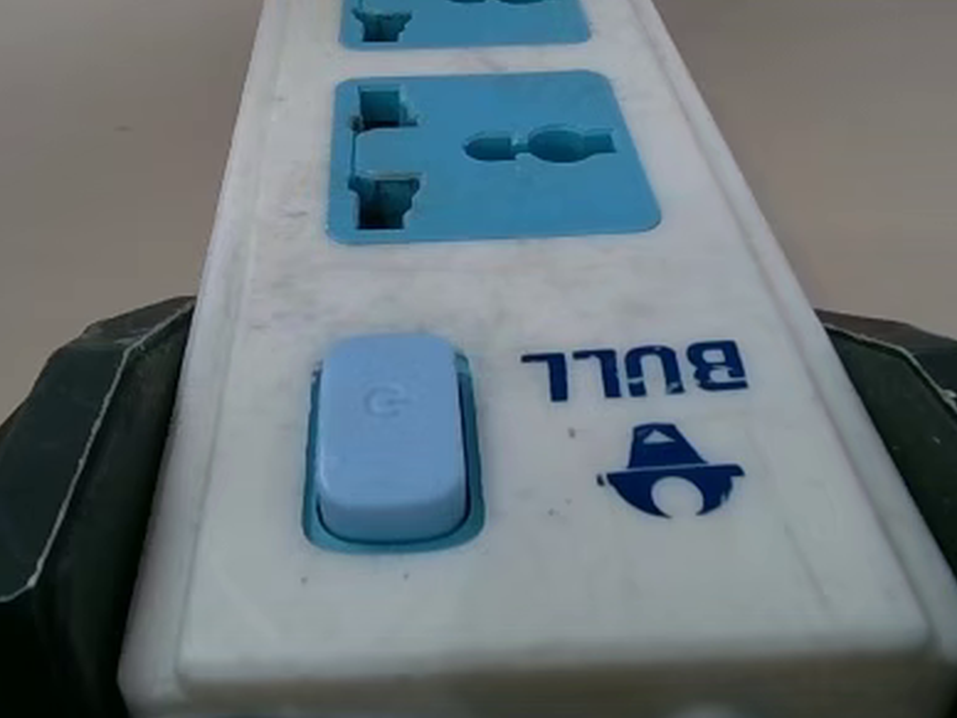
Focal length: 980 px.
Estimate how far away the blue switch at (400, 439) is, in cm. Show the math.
Physical size ≈ 1.0 cm
Opposite edges: (314, 439), (462, 439)
Size in the image = 462 - 314 = 148 px
Depth = focal length · physical size / size in the image = 980 · 1.0 / 148 = 6.6 cm
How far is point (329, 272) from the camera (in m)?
0.09
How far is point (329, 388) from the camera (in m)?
0.07
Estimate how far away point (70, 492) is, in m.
0.06
